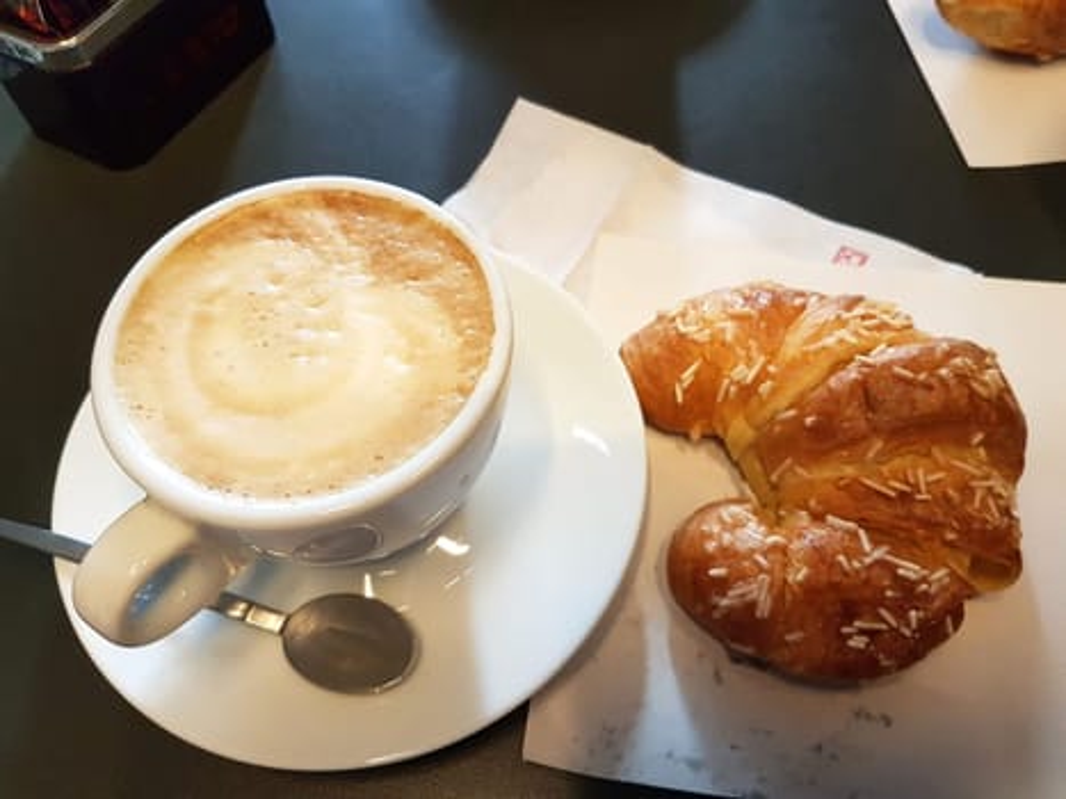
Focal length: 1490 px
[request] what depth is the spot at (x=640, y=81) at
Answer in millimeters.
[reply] Approximately 541 mm
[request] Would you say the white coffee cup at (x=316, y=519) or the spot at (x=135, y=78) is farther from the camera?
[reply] The spot at (x=135, y=78)
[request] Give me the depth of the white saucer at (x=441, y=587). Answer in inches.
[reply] Approximately 15.2 in
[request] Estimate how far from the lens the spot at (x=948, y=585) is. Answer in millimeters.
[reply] Approximately 383 mm
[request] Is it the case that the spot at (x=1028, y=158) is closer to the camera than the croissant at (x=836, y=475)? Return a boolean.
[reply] False
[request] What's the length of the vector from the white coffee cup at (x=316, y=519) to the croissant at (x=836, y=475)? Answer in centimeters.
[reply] Approximately 14.3 cm
